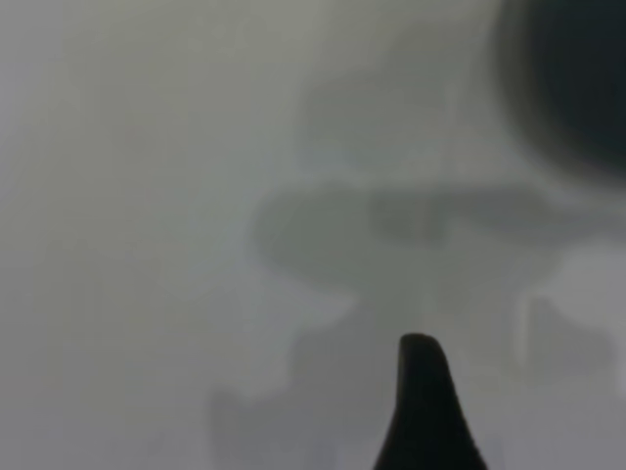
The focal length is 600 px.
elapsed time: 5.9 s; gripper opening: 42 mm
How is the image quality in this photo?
Blurry and rather dim

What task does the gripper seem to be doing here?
It isn't clear; the gripper just seems to be over a plain pale surface, holding nothing that can be seen.

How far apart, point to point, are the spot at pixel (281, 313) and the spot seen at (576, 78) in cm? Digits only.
12

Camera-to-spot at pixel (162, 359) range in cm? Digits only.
21

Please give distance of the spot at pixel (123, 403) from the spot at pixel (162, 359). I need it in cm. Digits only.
2

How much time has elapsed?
5.9 s

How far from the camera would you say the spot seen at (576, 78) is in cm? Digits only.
19

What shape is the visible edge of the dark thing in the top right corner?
Curved, like part of a circle

